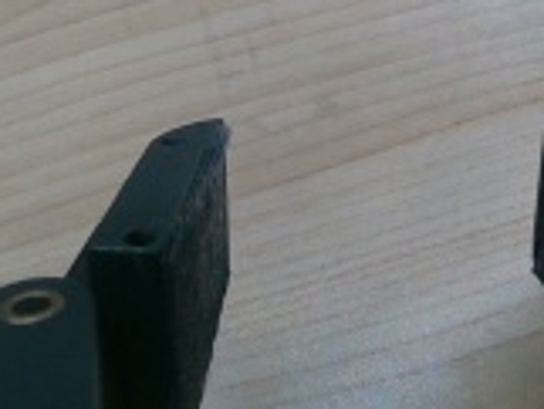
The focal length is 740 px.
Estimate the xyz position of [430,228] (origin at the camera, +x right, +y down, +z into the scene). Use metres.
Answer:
(0.032, 0.005, 0.148)

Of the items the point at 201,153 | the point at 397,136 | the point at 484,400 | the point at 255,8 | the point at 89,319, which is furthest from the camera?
the point at 255,8

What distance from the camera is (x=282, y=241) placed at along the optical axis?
5.87 inches

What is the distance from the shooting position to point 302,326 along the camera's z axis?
139 millimetres

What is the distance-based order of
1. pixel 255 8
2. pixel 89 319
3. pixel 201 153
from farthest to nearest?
pixel 255 8
pixel 201 153
pixel 89 319

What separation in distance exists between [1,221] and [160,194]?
0.085m

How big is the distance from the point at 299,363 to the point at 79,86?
0.086m

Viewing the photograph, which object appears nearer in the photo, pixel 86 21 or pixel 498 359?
pixel 498 359

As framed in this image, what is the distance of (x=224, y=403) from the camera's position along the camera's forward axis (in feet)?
0.437

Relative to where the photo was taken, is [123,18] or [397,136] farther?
[123,18]

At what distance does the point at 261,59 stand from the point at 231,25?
14 mm

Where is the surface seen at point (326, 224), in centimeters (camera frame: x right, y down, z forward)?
(1.1, 0.4, 15.1)

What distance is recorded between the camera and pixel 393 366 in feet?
0.440

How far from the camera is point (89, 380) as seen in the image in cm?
6.1

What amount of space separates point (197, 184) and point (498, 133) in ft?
0.308

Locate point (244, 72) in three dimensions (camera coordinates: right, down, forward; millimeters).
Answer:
(-6, -32, 174)

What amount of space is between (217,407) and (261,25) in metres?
0.094

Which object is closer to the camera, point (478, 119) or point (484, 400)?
point (484, 400)

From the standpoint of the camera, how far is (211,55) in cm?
17.7

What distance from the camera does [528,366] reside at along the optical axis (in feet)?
0.433

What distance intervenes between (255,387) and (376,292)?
2.9 cm

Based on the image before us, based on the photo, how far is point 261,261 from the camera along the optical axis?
14.7 cm

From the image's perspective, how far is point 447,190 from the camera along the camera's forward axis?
0.152m
